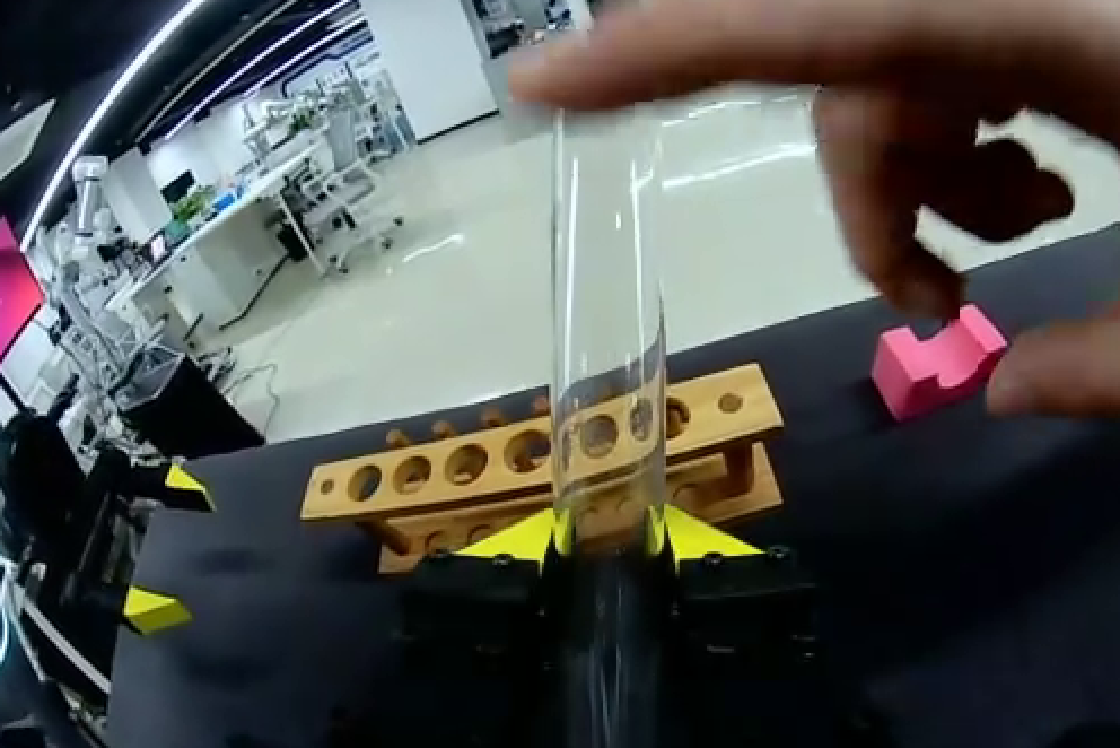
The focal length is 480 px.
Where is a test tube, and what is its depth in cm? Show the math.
Position in the image: (610, 376)
Edge pixels: (554, 479), (665, 479)
Apparent span = 665 - 554 = 111 px
Physical span: about 2.5 cm
Depth = focal length * physical span / apparent span = 480 * 2.5 / 111 = 10.8 cm
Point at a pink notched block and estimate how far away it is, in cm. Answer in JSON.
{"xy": [920, 376], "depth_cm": 22.4}
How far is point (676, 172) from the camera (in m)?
2.48
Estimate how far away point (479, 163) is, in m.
3.40
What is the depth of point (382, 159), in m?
4.48
